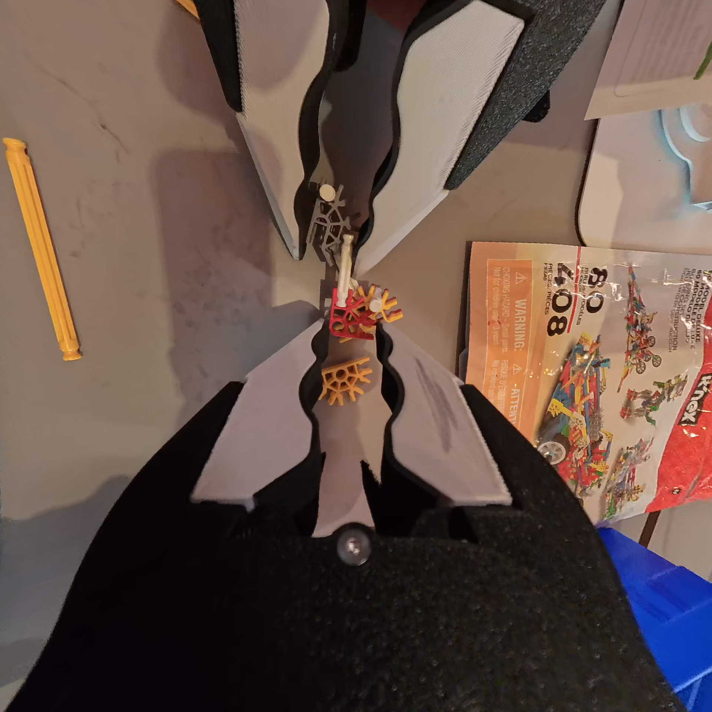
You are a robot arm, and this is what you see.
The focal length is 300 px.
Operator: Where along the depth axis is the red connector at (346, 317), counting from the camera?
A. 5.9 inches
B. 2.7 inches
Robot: A. 5.9 inches
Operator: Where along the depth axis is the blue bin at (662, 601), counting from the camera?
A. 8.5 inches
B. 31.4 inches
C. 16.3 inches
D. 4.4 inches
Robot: A. 8.5 inches
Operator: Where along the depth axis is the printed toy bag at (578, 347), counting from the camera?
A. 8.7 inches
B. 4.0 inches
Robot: A. 8.7 inches
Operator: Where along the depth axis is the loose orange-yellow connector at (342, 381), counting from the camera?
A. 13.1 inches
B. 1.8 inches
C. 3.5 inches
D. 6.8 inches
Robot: D. 6.8 inches
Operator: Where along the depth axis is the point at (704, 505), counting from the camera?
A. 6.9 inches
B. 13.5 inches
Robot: B. 13.5 inches
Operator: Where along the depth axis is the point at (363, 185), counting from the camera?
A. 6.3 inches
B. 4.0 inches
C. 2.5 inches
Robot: A. 6.3 inches
